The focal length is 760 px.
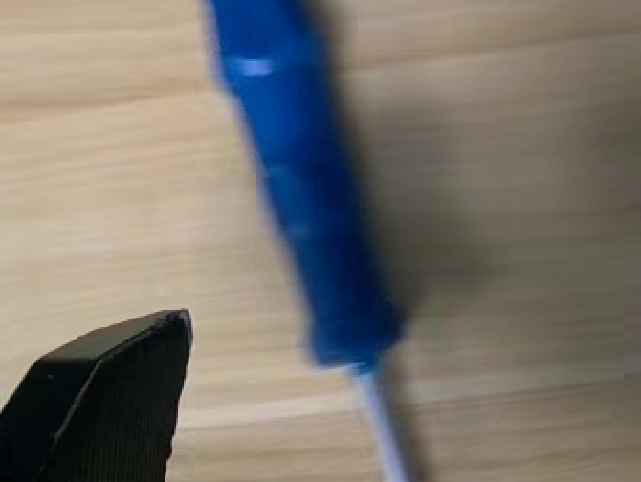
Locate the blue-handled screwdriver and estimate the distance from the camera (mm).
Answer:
[299, 219], 148 mm

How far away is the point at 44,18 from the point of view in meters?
0.18

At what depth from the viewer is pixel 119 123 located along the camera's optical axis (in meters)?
0.17

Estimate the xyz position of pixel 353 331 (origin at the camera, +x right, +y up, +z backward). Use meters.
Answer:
(0.006, -0.017, -0.142)

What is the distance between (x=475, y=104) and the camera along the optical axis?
16.0 centimetres

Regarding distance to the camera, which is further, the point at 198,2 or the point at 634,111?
the point at 198,2

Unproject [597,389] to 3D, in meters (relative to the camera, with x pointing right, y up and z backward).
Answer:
(0.054, -0.029, -0.142)

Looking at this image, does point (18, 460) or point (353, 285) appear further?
point (353, 285)

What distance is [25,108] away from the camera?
0.587 ft

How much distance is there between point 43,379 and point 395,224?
94mm

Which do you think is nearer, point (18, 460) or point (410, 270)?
point (18, 460)

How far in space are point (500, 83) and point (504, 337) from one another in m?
0.05

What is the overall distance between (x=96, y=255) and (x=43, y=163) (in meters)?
0.03

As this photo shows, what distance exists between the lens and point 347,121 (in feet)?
0.54

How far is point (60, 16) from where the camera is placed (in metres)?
0.18

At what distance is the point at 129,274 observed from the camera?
0.17 meters

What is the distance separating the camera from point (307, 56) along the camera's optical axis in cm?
15.4

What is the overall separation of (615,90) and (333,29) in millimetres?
62
